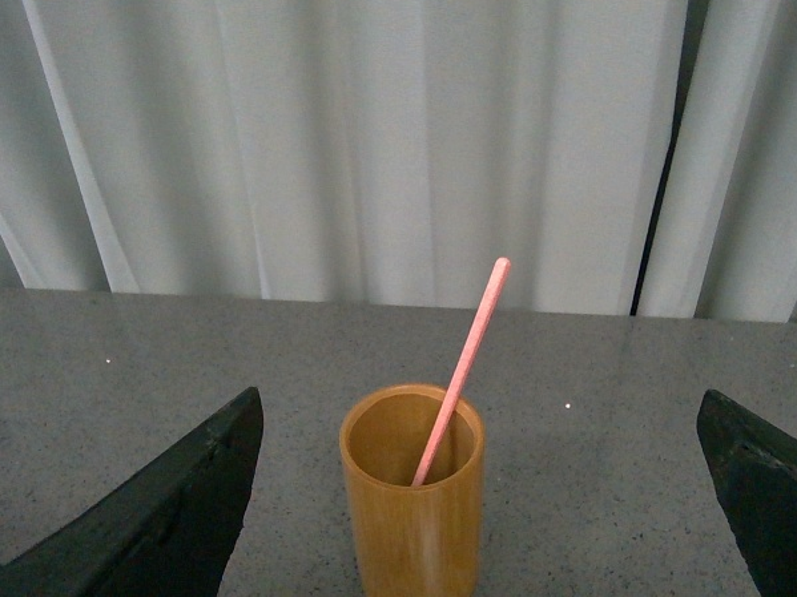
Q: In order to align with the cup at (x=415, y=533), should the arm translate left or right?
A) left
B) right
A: A
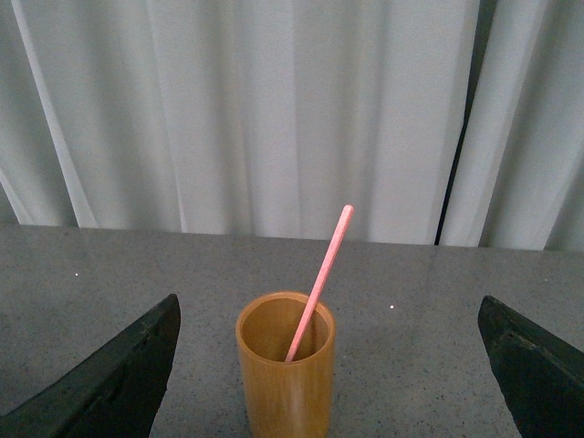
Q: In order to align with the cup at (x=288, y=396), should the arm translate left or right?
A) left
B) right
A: A
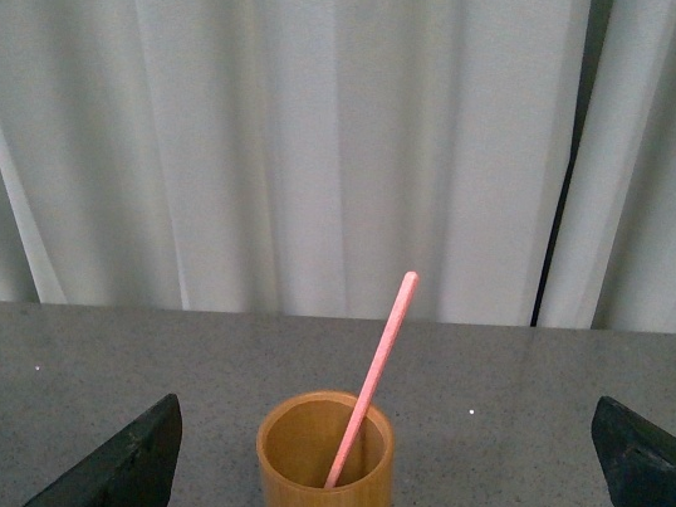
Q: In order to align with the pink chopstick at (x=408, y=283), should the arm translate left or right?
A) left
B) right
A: B
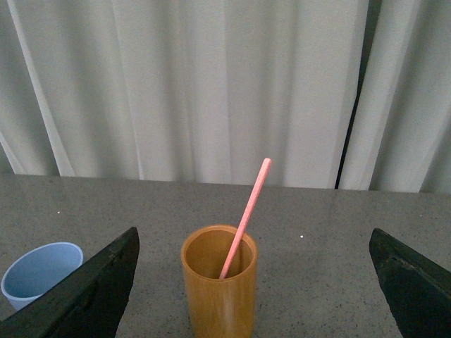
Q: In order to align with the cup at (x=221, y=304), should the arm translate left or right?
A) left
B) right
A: A
